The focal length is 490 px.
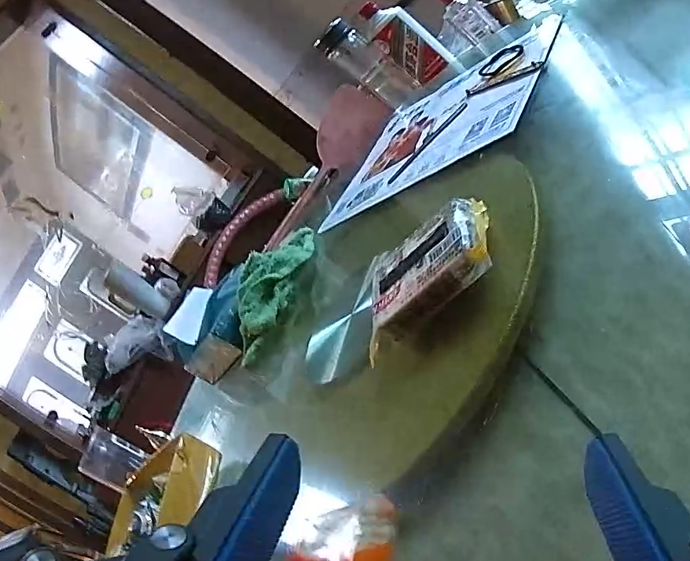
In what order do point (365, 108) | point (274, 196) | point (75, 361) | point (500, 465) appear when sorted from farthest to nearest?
point (75, 361) → point (274, 196) → point (365, 108) → point (500, 465)

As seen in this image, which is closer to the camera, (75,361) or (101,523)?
(101,523)

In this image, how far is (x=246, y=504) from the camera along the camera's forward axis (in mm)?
89

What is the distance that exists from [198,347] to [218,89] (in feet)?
5.162

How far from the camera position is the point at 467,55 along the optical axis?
624 mm

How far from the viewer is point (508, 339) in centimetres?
22.6

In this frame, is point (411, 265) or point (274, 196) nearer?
point (411, 265)

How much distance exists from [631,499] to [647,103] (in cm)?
25.6

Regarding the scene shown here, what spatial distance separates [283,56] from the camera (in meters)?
1.925

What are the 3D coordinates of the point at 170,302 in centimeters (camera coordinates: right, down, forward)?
(-59.7, 6.6, 157.0)

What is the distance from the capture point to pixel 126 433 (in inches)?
53.51

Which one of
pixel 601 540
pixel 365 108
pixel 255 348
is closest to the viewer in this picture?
pixel 601 540

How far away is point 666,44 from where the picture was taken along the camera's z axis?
251 mm

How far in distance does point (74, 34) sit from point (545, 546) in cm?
214.8

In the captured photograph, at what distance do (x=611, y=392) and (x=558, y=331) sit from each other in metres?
0.047

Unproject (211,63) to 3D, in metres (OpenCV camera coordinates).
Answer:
(-0.576, -0.879, 1.790)

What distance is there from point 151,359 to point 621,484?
1.566 metres

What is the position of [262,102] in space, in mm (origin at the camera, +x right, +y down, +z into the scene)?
(-356, -723, 1875)

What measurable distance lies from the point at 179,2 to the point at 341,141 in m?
1.608

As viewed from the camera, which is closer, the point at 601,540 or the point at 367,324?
the point at 601,540

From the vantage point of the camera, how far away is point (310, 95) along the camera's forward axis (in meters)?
1.989

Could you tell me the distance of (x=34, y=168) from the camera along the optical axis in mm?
3685

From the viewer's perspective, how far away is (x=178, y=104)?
1.716 m
